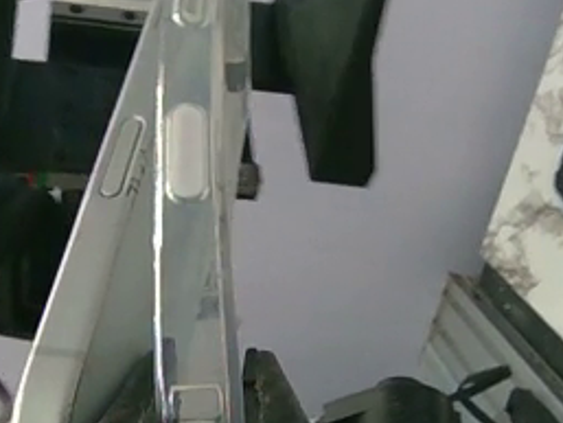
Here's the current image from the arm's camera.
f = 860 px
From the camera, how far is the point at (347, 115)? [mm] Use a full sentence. In this image, the depth of the point at (347, 115) is roughly 262 mm.
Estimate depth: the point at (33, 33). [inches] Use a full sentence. The point at (33, 33) has a depth from the camera of 26 in.
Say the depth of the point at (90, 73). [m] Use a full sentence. Looking through the camera, the point at (90, 73) is about 0.29 m away.
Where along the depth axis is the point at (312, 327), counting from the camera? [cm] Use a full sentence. Relative to the camera, the point at (312, 327) sits at a depth of 78 cm.
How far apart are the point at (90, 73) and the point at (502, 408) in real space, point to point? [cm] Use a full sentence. Between the point at (90, 73) and the point at (502, 408), the distance is 43 cm.
